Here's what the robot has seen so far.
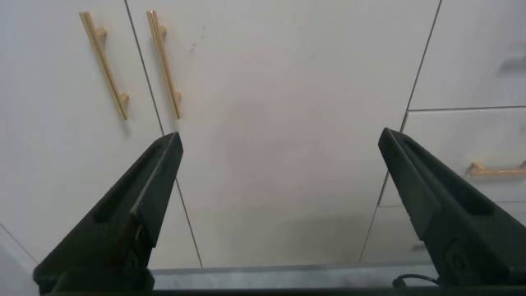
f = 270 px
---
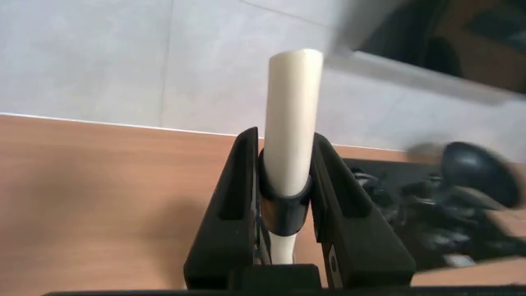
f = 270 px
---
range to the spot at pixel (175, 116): 805mm
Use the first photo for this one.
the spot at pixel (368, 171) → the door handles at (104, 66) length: 471mm
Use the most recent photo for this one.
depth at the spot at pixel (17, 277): 424mm
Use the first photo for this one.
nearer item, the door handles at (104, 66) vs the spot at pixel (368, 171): the door handles at (104, 66)
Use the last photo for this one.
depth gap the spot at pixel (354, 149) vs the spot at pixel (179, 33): 480mm
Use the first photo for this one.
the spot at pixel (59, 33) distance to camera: 341mm
